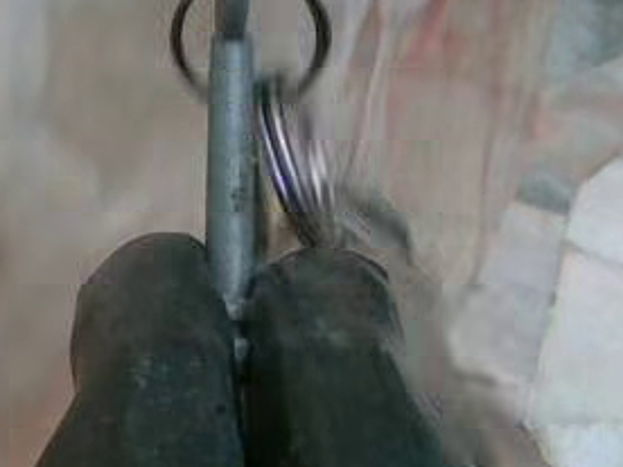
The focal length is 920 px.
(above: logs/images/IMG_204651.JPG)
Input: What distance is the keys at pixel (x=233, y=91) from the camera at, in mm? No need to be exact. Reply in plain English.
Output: The camera is 107 mm from the keys at pixel (x=233, y=91).
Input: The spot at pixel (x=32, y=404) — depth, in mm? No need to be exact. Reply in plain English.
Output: 228 mm from the camera.
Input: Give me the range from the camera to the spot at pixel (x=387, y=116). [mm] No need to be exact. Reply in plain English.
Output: Maybe 425 mm.
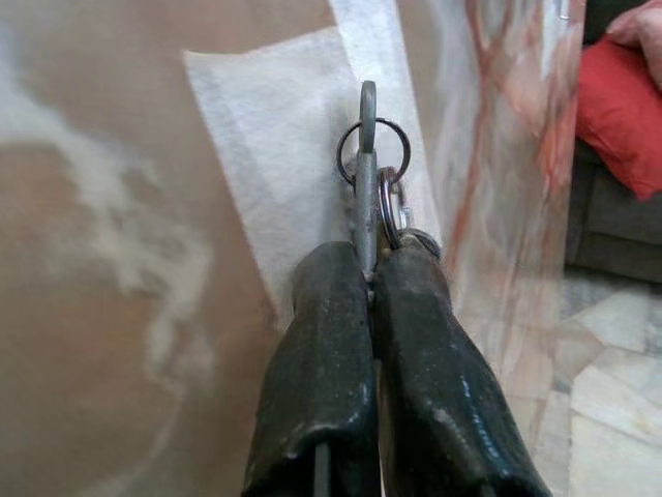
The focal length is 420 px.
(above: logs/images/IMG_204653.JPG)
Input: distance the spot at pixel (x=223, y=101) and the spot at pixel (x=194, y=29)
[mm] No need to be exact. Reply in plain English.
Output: Roughly 14 mm in a straight line.
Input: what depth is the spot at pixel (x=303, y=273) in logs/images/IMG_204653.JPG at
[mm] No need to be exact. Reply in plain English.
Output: It's roughly 97 mm from the lens.
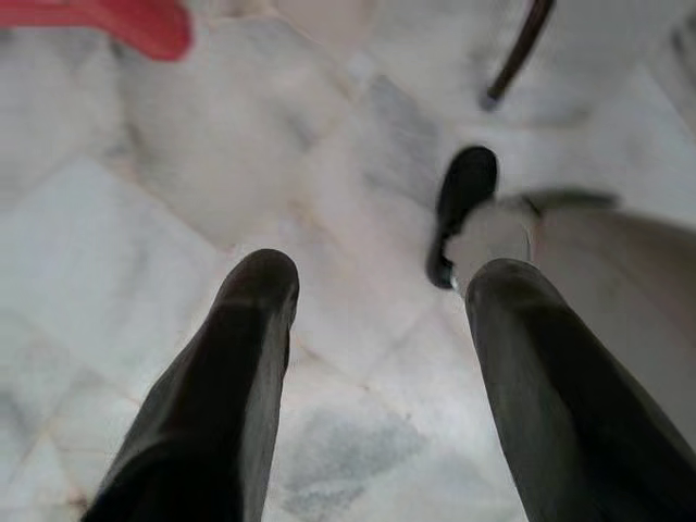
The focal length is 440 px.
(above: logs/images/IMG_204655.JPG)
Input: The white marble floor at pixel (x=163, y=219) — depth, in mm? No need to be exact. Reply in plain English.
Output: 640 mm from the camera.
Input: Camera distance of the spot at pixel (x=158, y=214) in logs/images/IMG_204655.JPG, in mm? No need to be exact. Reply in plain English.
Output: 640 mm.
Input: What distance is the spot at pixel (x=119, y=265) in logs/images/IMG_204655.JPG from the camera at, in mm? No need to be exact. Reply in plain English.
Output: Estimated at 657 mm.
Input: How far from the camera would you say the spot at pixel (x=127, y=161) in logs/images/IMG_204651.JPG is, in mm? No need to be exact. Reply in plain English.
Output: I'd estimate 234 mm.
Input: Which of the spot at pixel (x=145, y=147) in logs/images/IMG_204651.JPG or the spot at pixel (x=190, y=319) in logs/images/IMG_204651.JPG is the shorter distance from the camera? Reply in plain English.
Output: That's the spot at pixel (x=190, y=319) in logs/images/IMG_204651.JPG.
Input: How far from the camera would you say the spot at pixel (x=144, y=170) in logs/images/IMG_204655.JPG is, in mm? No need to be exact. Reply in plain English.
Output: It's roughly 631 mm from the lens.
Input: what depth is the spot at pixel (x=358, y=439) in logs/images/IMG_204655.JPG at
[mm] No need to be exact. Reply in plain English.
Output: Maybe 667 mm.
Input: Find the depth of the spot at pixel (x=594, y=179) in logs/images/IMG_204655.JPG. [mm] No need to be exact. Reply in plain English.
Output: 579 mm, roughly.
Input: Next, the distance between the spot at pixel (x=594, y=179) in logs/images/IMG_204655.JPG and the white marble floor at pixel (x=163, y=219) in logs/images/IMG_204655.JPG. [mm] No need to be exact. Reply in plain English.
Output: ~603 mm
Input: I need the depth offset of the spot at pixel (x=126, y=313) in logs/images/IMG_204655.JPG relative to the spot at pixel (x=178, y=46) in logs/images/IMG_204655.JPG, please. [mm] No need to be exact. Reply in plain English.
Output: The spot at pixel (x=126, y=313) in logs/images/IMG_204655.JPG sits 91 mm further back.
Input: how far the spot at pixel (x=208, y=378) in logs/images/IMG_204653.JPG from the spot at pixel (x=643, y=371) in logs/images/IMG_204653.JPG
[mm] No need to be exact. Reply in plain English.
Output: Around 1216 mm.
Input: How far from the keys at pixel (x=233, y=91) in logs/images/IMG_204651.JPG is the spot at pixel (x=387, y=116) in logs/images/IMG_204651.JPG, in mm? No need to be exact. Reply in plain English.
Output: Close to 323 mm.
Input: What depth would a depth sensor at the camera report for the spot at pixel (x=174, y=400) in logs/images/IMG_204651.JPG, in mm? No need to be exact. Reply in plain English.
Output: The spot at pixel (x=174, y=400) in logs/images/IMG_204651.JPG sits about 67 mm away.
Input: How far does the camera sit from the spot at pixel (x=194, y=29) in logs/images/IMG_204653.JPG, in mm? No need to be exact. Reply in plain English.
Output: 79 mm or so.
